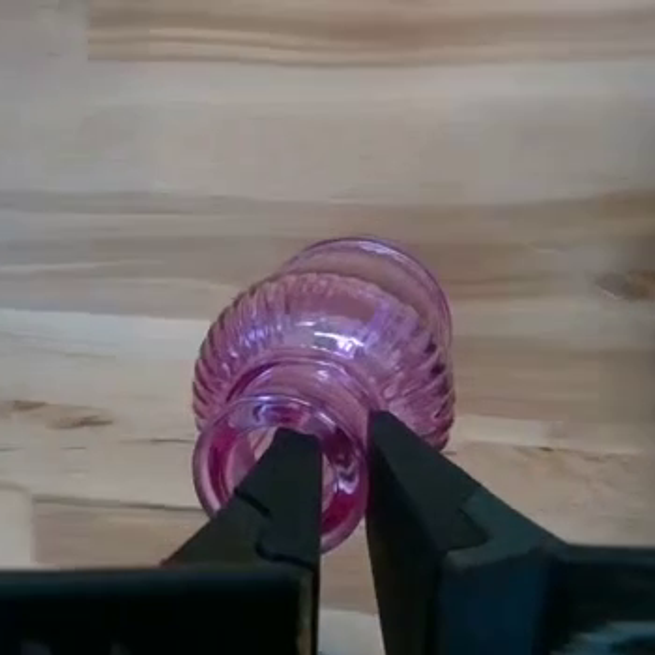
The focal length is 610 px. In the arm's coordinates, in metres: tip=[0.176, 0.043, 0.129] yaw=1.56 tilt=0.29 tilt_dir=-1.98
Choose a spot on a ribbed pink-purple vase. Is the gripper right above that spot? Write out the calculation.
Ribbed pink-purple vase: pixel (326, 345)
Going straight down, the gripper lands at: (339, 440)
Offset right in the picture ≈ -0.005 m
Offset up in the picture ≈ 0.015 m
Picture right, in the arm's axes = (cos(yaw), sin(yaw)) = (cos(1.56), sin(1.56)) = (0.011, 1.000)
Picture up, in the arm's axes = (-sin(yaw), cos(yaw)) = (-1.000, 0.011)
Move = offset right × picture right + offset up × picture up = -0.005 × (0.011, 1.000) + 0.015 × (-1.000, 0.011) = (-0.015, -0.005) m
New position = tip + move = (0.176, 0.043) + (-0.015, -0.005) = (0.161, 0.038) m
Length of the move = √((-0.015)² + (-0.005)²) = 0.016 m
Lined up (within 0.02 m)? 0.016 < 0.02, so yes
